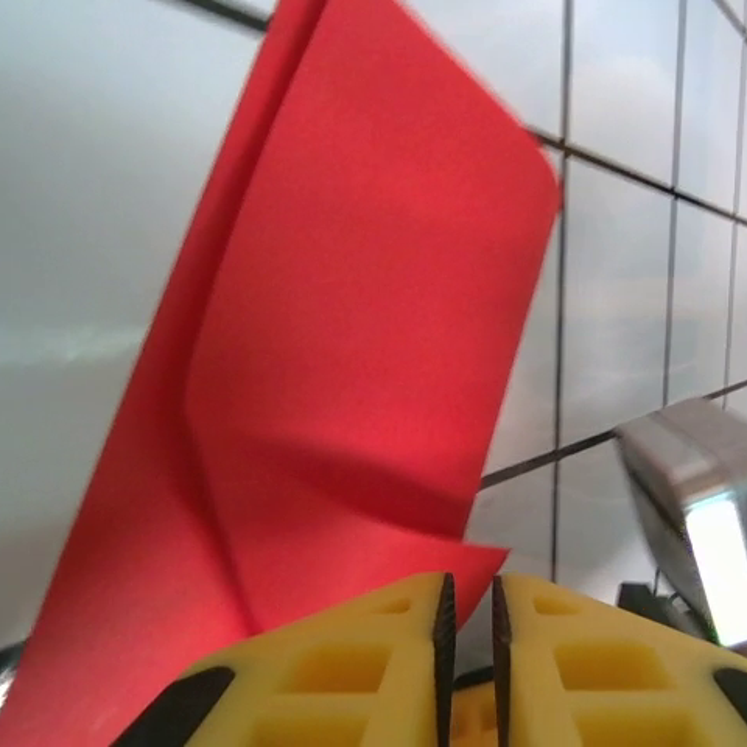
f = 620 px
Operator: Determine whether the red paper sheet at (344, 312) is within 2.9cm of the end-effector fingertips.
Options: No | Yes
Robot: No
